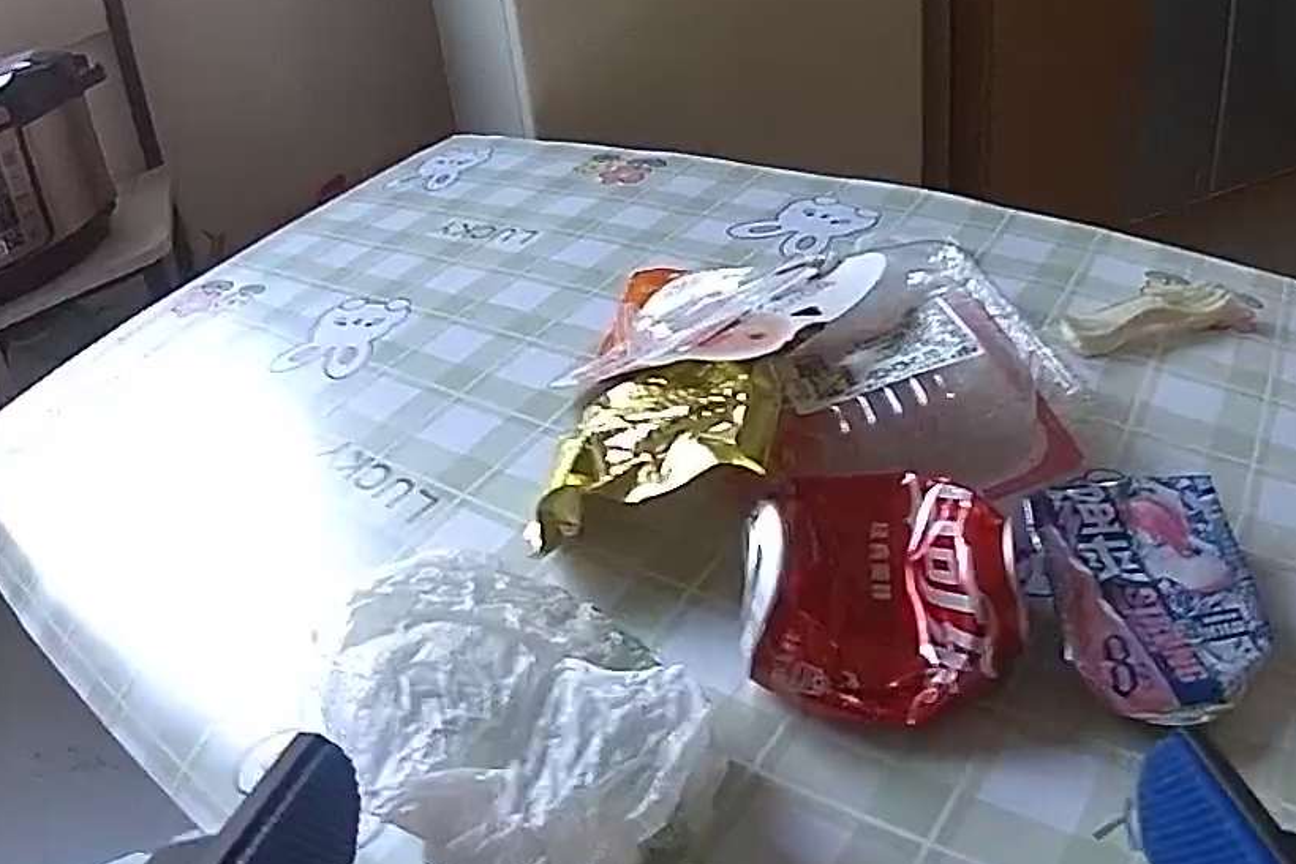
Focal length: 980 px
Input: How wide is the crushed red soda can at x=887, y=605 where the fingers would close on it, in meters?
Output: Approx. 0.092 meters.
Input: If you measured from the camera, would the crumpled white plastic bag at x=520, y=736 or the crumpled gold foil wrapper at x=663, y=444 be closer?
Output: The crumpled white plastic bag.
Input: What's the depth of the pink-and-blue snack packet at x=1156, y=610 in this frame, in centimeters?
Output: Approx. 33.5 centimeters.
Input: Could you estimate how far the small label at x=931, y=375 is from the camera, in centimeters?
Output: Approx. 38.2 centimeters.
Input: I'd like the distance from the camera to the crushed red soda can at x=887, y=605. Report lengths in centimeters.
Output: Approx. 34.5 centimeters.
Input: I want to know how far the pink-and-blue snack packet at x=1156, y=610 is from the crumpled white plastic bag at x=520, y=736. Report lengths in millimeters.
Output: Approx. 227 millimeters.
